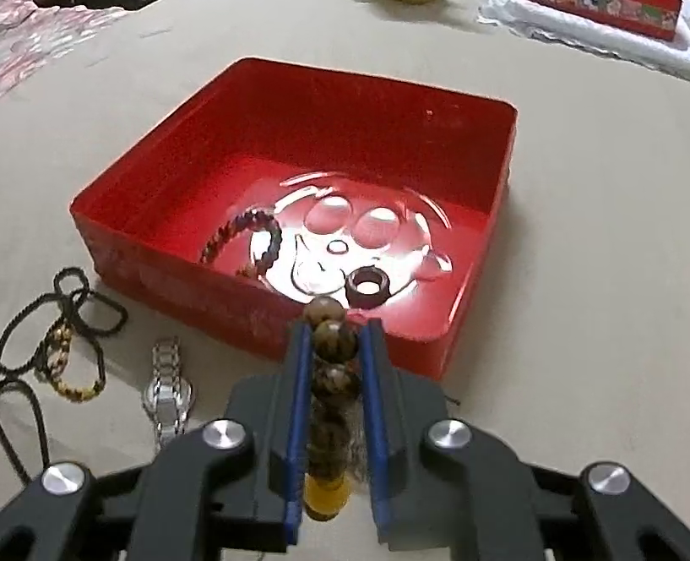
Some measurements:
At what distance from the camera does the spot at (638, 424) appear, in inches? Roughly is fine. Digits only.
10
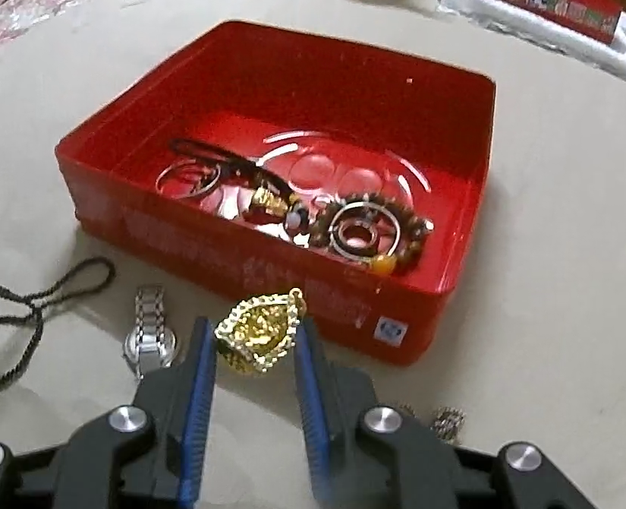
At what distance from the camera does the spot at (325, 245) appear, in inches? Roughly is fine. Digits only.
12
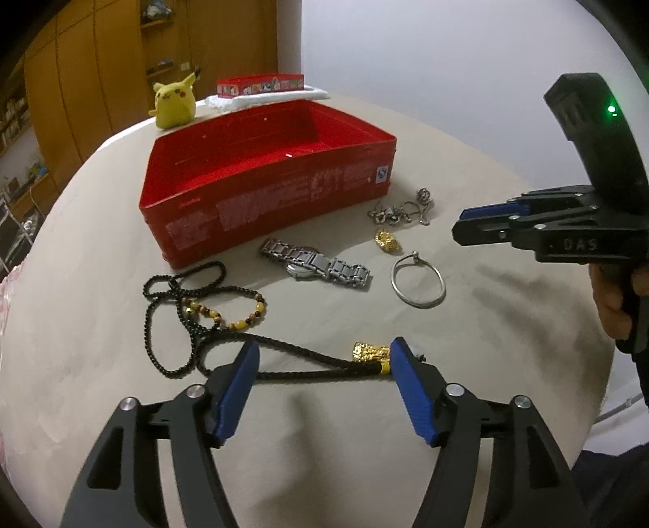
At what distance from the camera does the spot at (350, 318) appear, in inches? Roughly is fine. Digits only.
7
